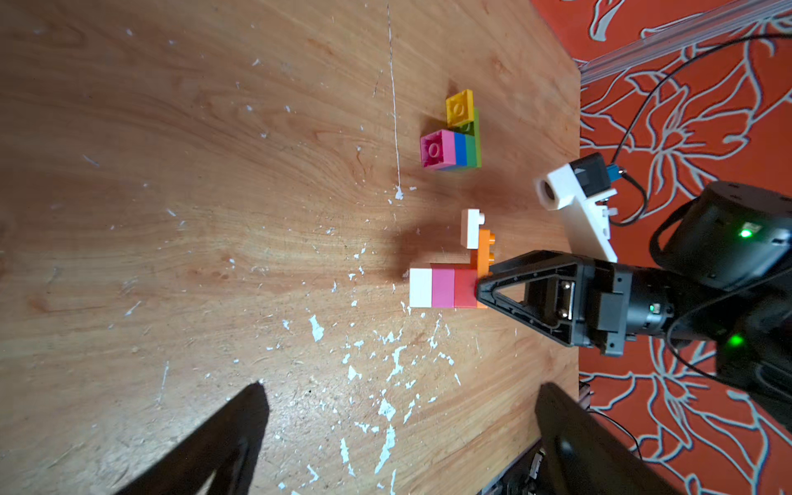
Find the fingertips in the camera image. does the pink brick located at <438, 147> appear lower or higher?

higher

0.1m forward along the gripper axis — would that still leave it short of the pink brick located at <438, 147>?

yes

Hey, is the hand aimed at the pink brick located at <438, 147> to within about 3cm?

no

